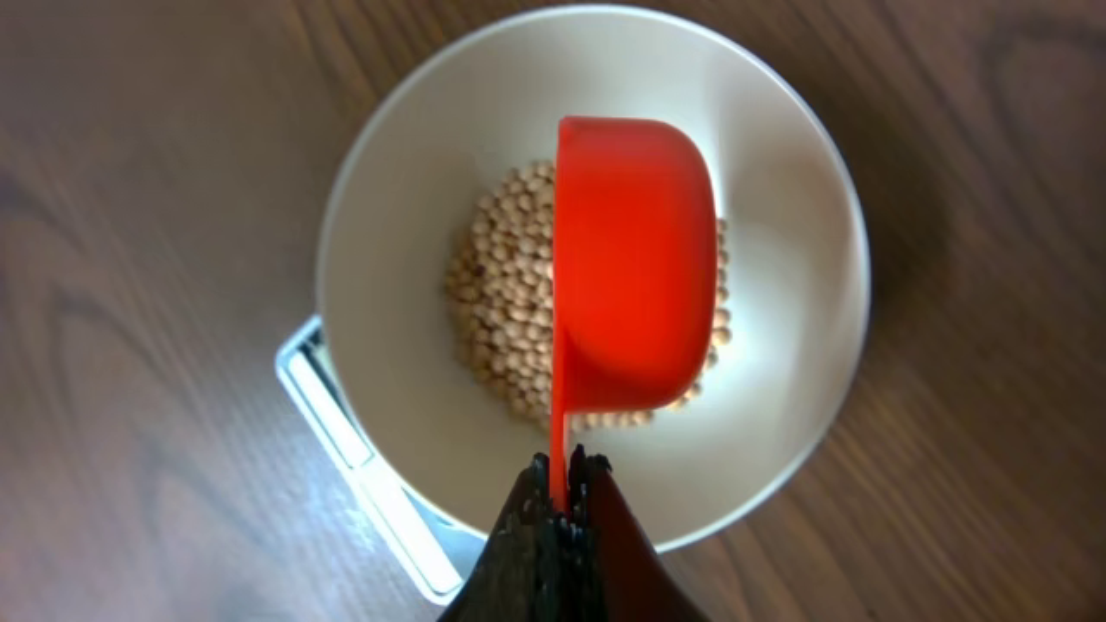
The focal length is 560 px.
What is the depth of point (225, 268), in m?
0.31
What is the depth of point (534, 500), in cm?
8.5
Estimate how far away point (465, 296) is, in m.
0.23
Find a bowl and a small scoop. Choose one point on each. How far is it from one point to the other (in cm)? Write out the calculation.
Bowl: at (600, 61), depth ≈ 18.0 cm
Small scoop: at (635, 242), depth ≈ 9.1 cm
Gap across the image ≈ 6.9 cm
Depth gap = 18.0 - 9.1 = 8.9 cm
Total distance = sqrt(gap across the image^2 + depth gap^2) = sqrt(6.9^2 + 8.9^2) = 11.3 cm
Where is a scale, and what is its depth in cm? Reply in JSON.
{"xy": [436, 550], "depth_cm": 26.2}
